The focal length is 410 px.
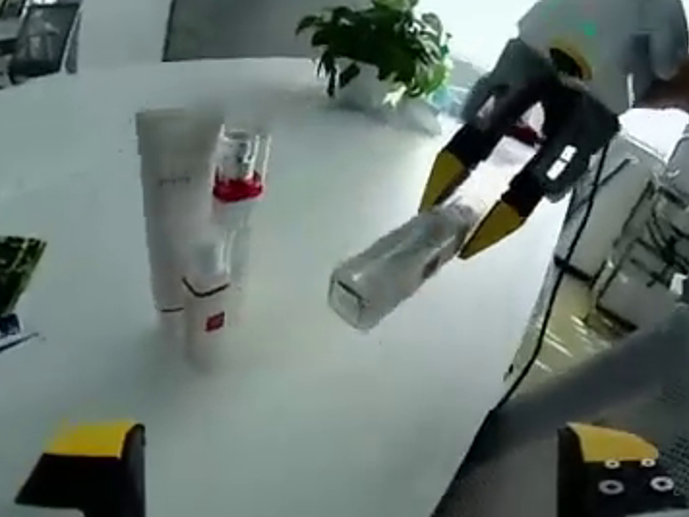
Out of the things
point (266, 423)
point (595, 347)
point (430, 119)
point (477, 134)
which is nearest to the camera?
point (477, 134)

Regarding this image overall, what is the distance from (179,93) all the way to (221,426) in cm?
80.5

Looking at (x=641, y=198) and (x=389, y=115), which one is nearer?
(x=389, y=115)

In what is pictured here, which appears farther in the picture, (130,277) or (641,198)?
(641,198)

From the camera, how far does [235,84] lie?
0.972 m

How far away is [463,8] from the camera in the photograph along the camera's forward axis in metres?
2.059

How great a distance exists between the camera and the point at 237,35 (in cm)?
289.9

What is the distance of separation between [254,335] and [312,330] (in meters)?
0.053

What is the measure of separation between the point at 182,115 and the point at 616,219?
242.8cm

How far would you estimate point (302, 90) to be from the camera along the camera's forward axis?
42.21 inches

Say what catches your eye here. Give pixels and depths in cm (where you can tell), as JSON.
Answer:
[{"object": "grey mesh chair", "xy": [581, 403]}, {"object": "white tube", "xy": [171, 200], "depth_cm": 24.6}, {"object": "clear red-collared bottle", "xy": [237, 177]}, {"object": "potted plant", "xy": [380, 35], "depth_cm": 89.3}, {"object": "small white bottle", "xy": [208, 308], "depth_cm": 26.4}]

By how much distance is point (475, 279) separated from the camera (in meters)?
0.497

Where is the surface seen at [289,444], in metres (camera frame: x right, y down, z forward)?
(-0.040, 0.132, 0.268)

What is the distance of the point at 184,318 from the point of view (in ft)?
0.915

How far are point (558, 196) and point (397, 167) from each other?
0.534 metres

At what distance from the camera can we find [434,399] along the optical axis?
0.331 metres

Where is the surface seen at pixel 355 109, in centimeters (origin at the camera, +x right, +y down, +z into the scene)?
(2.6, -38.5, 100.9)

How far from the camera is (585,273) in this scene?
2203 mm
